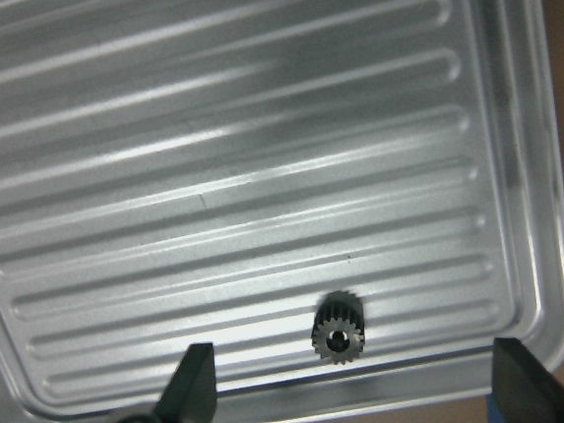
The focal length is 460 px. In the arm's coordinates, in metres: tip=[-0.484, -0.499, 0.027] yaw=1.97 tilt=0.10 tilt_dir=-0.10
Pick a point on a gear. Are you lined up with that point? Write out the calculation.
Gear: at (338, 334)
Spot straight below the gripper: (349, 322)
Offset right in the image ≈ -0.005 m
Offset up in the image ≈ -0.008 m
Image right, in the arm's axes = (cos(yaw), sin(yaw)) = (cos(1.97), sin(1.97)) = (-0.389, 0.921)
Image up, in the arm's axes = (-sin(yaw), cos(yaw)) = (-0.921, -0.389)
Move = offset right × image right + offset up × image up = -0.005 × (-0.389, 0.921) + (-0.008) × (-0.921, -0.389) = (0.009, -0.001) m
Goal = tip + move = (-0.484, -0.499) + (0.009, -0.001) = (-0.475, -0.500) m
Distance to move = √(0.009² + (-0.001)²) = 0.009 m
Lined up (within 0.02 m)? 0.009 < 0.02, so yes
